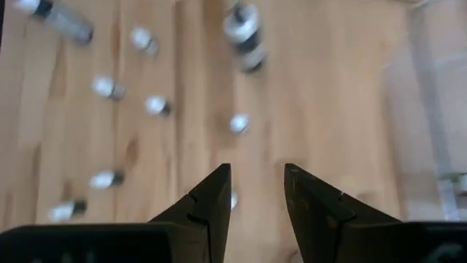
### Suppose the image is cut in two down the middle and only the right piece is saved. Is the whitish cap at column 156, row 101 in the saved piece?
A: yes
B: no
B

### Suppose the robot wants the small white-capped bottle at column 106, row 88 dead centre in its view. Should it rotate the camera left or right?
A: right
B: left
B

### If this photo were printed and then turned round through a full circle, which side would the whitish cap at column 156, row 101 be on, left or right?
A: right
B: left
B

